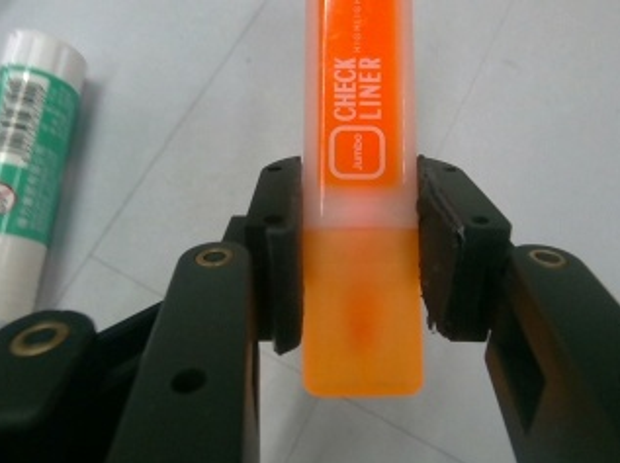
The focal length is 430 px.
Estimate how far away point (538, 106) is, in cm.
16.6
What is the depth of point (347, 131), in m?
0.088
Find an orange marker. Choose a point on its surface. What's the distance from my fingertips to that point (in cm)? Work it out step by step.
Where the fingertips would meet: pixel (347, 215), depth ≈ 10.8 cm
Orange marker: pixel (360, 331), depth ≈ 8.5 cm
Forward = object depth − fingertip depth = 8.5 − 10.8 = -2.3 cm
Right of the fingertips ≈ 0.2 cm
Down from the fingertips ≈ 2.4 cm
Straight-line distance = √(forward² + right² + down²) = √((-2.3)² + 0.2² + 2.4²) = 3.3 cm
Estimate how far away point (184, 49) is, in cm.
17.0
